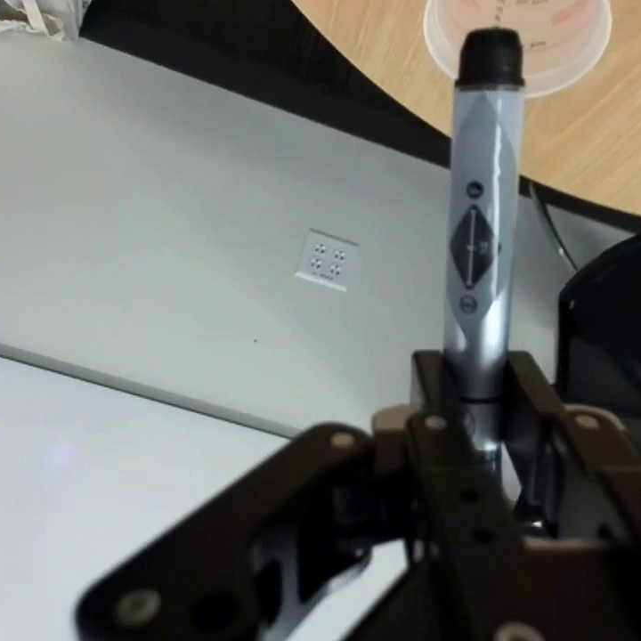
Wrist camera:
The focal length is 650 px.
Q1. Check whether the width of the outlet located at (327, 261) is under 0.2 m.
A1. yep

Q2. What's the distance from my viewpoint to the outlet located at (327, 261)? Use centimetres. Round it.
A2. around 139 cm

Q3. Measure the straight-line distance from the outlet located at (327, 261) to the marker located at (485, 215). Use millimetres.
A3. around 1254 mm

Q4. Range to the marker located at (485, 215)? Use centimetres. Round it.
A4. around 15 cm

